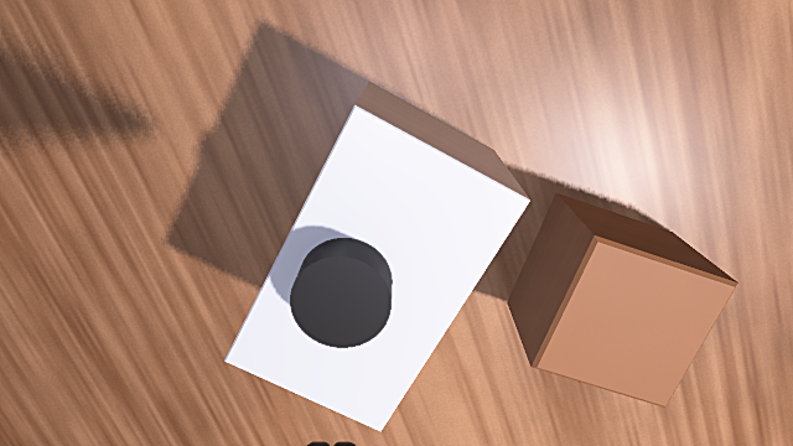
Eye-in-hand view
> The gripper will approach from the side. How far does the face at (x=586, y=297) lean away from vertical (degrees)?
90
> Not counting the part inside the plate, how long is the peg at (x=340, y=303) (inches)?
0.6
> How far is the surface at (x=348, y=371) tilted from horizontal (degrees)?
0
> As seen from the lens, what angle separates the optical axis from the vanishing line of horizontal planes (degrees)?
71
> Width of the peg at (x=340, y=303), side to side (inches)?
1.1
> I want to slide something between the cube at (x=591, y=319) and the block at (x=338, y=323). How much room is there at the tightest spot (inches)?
1.2
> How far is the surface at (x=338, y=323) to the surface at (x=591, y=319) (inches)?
3.4
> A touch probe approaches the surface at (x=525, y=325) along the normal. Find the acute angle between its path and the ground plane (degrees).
0
